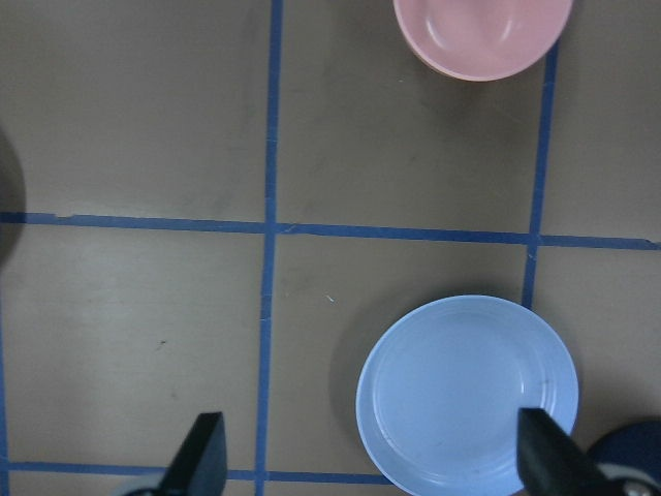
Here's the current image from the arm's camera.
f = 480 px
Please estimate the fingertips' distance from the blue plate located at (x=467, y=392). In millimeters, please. 322 millimeters
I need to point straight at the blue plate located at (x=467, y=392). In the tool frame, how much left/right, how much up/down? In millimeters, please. 112 millimeters to the right; 106 millimeters down
